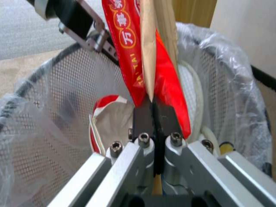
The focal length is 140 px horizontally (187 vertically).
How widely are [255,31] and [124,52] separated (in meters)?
1.177

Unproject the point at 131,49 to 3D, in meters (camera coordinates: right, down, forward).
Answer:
(-0.007, -0.041, 0.141)

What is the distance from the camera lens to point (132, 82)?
0.142m

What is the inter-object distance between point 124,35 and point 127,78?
0.033 meters

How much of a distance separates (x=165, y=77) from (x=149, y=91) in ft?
0.068

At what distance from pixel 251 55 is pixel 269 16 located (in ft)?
0.623

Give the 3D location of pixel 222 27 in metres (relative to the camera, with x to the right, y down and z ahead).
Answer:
(0.687, -0.470, 1.134)

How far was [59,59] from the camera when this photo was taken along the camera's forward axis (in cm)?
20.1

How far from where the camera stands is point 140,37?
0.143 meters

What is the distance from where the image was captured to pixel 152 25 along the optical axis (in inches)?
5.35

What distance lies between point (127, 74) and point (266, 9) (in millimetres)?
1163

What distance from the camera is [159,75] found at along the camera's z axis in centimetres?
14.2

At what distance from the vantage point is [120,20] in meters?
0.142

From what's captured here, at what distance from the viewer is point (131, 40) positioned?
0.141 meters

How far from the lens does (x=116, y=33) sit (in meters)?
0.141

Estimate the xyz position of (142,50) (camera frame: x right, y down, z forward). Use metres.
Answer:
(0.004, -0.039, 0.135)

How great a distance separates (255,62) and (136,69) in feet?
3.885

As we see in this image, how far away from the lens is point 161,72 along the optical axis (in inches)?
5.61

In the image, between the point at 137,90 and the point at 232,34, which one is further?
the point at 232,34
